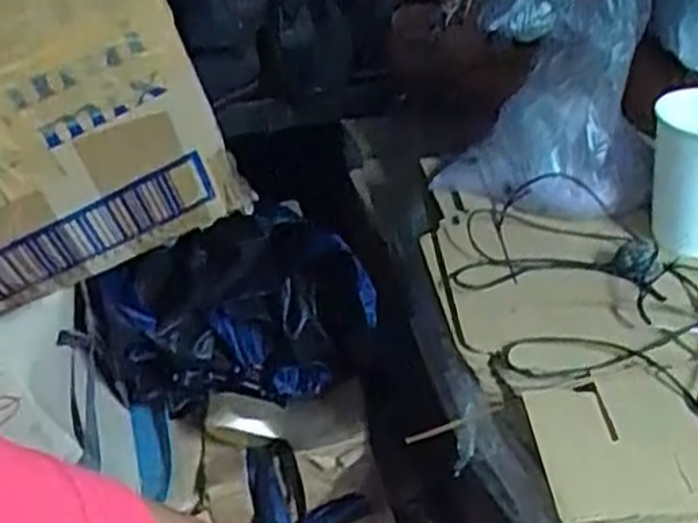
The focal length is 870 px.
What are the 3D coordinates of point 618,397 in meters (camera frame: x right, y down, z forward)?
(0.137, 0.069, 0.438)

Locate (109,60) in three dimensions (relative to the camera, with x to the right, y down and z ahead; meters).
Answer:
(-0.110, -0.093, 0.405)

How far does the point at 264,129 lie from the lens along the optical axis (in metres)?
0.866

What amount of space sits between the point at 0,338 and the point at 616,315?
0.345 m

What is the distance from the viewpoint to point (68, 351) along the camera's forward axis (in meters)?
0.529

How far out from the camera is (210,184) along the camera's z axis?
477 mm

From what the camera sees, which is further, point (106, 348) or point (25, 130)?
point (106, 348)

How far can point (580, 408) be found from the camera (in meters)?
0.435

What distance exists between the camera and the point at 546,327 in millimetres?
480

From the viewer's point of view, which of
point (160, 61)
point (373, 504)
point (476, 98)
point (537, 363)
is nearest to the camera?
point (160, 61)

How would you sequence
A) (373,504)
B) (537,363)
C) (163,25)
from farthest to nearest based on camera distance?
(373,504)
(537,363)
(163,25)

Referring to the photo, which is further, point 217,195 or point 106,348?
point 106,348

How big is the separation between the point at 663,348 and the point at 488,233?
0.453ft

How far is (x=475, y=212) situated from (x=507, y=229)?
28 millimetres

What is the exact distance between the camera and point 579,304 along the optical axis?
0.491 meters

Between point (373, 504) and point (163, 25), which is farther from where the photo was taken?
point (373, 504)

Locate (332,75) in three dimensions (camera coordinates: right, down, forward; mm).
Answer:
(-15, -179, 835)

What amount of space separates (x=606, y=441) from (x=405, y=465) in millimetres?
283

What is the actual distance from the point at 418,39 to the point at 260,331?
0.419 m

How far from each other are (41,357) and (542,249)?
0.310 meters

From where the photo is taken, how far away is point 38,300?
49.1cm

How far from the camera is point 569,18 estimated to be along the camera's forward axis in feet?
1.819

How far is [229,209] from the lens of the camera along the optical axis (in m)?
0.505
